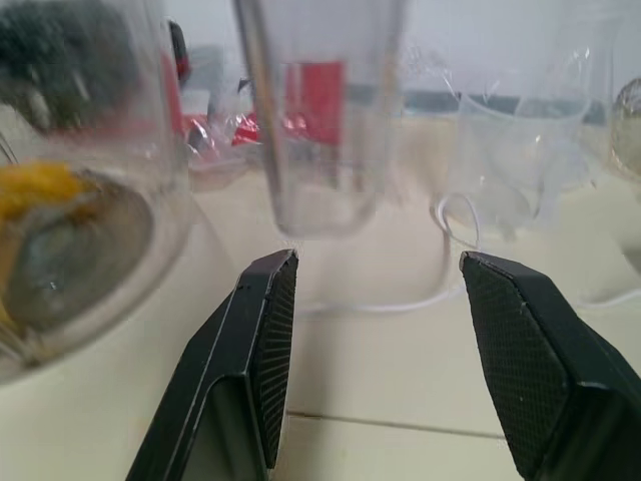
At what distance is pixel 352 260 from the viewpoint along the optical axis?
30.5 cm

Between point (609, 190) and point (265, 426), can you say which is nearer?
point (265, 426)

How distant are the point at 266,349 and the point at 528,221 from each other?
323mm

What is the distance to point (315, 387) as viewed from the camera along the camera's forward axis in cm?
23.0

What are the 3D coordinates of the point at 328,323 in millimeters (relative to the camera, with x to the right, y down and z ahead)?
(7, 54, 259)

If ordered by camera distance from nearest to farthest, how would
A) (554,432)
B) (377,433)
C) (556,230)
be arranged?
(554,432), (377,433), (556,230)

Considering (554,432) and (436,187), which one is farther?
(436,187)

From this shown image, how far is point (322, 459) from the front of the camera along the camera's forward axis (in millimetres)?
203

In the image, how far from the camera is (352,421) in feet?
0.71

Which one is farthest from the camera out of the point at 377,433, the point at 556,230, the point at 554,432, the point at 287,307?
the point at 556,230

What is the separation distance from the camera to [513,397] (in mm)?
72

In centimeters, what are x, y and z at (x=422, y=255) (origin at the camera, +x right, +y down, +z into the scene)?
(8.1, 1.1, 30.7)

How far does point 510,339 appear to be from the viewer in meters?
0.07

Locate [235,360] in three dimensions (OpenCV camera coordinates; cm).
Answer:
(-1.3, 1.9, 6.2)

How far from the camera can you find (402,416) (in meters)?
0.21

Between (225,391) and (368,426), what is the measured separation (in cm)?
17.7

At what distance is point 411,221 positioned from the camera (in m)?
0.34

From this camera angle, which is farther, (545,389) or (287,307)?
(287,307)

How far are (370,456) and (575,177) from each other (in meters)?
0.32

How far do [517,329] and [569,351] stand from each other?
0.01 metres

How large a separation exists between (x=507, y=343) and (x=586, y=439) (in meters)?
0.02

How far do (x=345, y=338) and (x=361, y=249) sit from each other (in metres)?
0.09

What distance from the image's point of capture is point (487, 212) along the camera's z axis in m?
0.34
